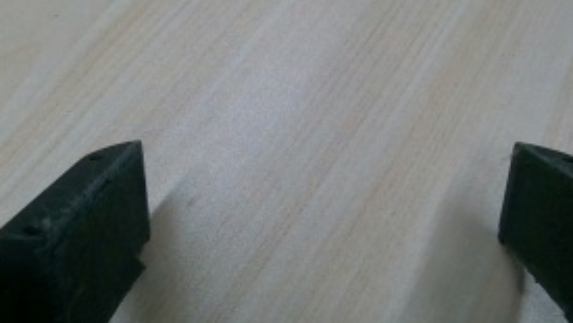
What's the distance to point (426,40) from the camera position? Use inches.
5.1
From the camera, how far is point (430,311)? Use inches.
3.8
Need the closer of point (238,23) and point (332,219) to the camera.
point (332,219)
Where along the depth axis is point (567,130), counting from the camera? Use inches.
4.6
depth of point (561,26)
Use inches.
5.2
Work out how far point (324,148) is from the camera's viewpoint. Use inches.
4.4
